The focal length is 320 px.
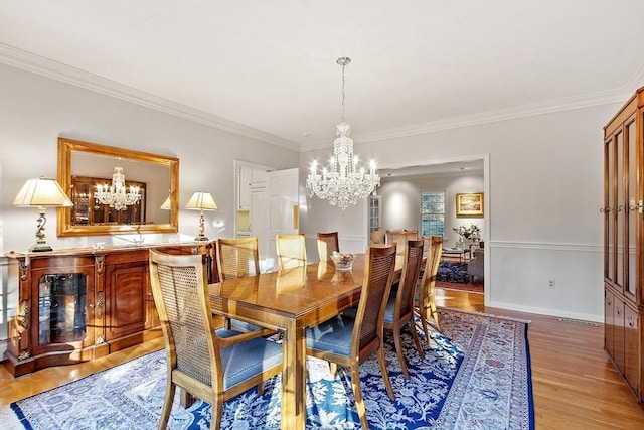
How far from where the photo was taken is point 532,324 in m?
3.61

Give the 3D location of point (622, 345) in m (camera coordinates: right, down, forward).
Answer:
(2.24, 0.98, 2.36)

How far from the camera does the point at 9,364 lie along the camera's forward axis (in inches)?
101

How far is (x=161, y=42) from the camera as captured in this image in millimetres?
2613

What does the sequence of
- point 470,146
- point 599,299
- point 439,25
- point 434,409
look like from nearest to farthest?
point 434,409, point 439,25, point 599,299, point 470,146

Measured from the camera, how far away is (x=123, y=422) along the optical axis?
74.3 inches

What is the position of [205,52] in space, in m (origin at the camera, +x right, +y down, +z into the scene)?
(-1.02, -1.43, 2.78)

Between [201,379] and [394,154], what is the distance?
14.6 feet

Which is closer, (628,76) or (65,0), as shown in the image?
(65,0)

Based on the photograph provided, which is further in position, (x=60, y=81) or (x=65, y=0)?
(x=60, y=81)

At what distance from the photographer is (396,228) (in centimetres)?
1010

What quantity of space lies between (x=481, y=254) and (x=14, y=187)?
20.7 ft

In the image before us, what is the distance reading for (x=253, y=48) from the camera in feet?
8.90

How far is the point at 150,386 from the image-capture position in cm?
229

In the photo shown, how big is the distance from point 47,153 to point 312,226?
4047 mm

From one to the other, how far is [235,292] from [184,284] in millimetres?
580

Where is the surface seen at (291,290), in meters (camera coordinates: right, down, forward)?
(-0.21, 0.51, 2.12)

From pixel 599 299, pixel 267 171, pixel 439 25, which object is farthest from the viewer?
pixel 267 171

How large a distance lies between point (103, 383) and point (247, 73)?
9.59 ft

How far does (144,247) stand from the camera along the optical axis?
3.13 m

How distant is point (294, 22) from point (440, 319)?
3.41 m

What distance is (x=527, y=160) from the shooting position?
4.15 meters

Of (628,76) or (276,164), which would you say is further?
(276,164)
